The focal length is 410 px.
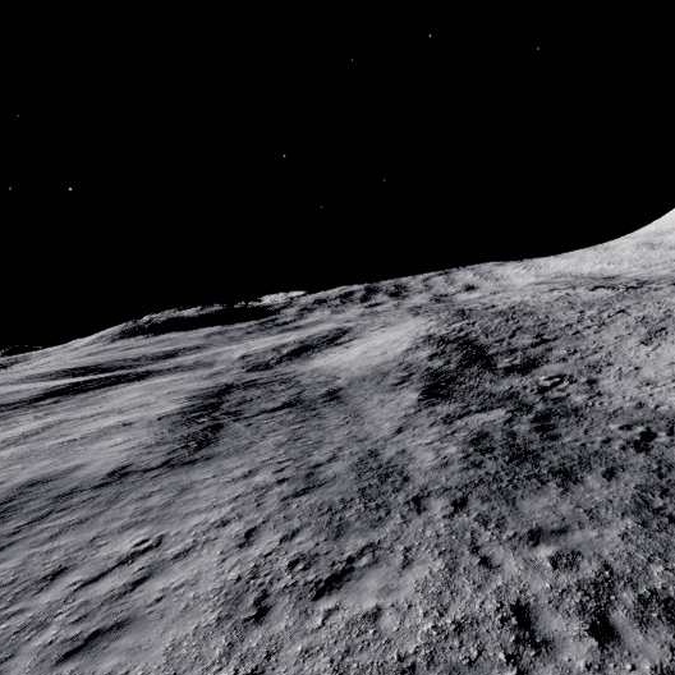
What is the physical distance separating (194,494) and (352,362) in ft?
71.6

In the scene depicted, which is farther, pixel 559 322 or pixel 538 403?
pixel 559 322

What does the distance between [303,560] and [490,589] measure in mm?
3496

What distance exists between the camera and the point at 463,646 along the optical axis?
5822 millimetres

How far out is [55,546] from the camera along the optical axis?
32.7 ft

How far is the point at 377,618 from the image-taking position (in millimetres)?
6508

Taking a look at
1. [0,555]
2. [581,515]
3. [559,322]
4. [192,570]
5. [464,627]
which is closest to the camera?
[464,627]

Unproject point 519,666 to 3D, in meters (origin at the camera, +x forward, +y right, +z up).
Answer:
(5.42, 2.37, -4.31)

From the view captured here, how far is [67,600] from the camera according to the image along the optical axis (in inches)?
308

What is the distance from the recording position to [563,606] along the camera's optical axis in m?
6.37

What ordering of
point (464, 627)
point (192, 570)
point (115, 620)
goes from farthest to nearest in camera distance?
point (192, 570) > point (115, 620) > point (464, 627)

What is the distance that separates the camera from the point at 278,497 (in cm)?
1120

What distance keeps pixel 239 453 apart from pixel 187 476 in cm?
223

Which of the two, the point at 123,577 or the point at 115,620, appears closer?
the point at 115,620

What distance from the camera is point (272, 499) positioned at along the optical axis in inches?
439

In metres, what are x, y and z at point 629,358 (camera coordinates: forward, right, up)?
(23.26, 16.22, -1.24)

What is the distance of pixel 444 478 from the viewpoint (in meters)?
11.4

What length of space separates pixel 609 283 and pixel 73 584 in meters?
68.2

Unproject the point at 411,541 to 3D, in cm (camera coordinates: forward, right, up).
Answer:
(854, 151, -425)

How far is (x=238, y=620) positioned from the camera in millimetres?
6770

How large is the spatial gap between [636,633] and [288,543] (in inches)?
238

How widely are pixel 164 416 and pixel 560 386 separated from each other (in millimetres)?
20672

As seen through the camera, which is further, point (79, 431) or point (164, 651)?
point (79, 431)
